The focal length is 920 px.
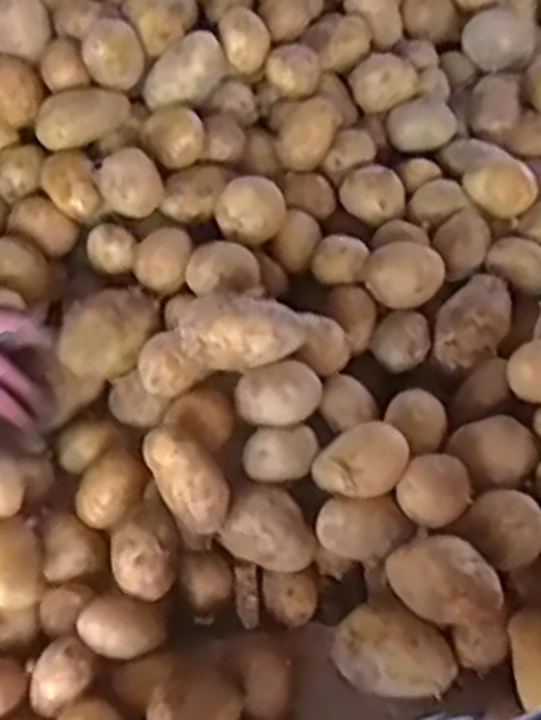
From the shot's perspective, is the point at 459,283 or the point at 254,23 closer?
the point at 459,283

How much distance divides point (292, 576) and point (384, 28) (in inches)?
22.70

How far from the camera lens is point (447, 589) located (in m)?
0.57

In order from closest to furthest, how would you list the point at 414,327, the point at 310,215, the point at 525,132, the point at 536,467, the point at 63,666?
the point at 63,666, the point at 536,467, the point at 414,327, the point at 310,215, the point at 525,132

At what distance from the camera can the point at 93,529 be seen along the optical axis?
66.6cm

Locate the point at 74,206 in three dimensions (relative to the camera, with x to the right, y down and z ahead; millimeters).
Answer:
(-160, -123, 780)

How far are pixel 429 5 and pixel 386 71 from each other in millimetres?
177

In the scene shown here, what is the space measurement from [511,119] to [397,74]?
0.12 metres

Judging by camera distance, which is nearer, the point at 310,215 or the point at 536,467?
the point at 536,467

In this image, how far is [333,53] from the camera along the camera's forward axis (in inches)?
35.80

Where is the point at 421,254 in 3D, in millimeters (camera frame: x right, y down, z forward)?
(117, -79, 731)

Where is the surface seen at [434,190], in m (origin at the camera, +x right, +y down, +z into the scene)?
(0.139, -0.141, 0.814)

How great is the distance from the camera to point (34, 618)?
0.64 meters

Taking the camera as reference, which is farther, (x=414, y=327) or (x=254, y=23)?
(x=254, y=23)

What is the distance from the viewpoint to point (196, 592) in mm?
650

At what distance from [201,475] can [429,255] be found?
259 mm

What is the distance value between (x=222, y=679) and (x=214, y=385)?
21.7 centimetres

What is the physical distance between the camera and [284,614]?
2.095 ft

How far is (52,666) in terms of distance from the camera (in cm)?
58.1

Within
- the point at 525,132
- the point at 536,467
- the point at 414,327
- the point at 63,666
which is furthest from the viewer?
the point at 525,132

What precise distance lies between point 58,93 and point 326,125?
0.23 m

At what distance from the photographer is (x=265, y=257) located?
779mm

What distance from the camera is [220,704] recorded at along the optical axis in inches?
22.07
